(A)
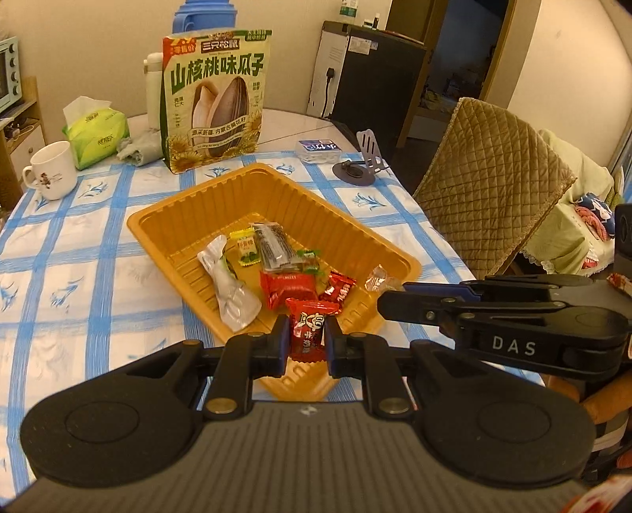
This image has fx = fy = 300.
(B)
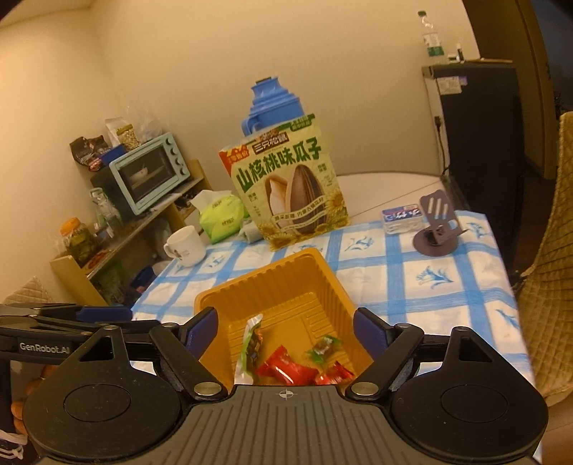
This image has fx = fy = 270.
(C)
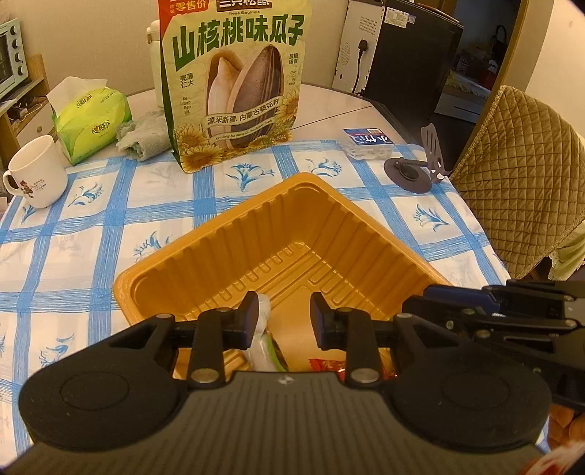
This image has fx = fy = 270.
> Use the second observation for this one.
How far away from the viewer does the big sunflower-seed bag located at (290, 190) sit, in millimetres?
524 mm
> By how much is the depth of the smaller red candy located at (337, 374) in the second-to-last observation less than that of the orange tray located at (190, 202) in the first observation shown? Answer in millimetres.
53 mm
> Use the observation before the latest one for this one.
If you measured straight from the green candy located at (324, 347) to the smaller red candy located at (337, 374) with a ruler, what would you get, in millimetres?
45 mm
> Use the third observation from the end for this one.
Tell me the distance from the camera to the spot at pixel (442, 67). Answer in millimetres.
3275 mm
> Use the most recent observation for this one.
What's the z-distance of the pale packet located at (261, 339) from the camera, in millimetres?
199 mm
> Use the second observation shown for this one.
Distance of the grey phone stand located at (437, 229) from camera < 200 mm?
no
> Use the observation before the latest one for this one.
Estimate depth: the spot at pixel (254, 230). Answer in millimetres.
638 mm
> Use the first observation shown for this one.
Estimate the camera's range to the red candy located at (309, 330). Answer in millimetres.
143 mm
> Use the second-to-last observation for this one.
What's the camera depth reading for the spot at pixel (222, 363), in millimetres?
350 mm
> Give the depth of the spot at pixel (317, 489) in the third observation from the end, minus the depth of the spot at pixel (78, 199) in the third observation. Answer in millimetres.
-268 mm
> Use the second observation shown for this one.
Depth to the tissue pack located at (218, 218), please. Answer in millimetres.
716 mm
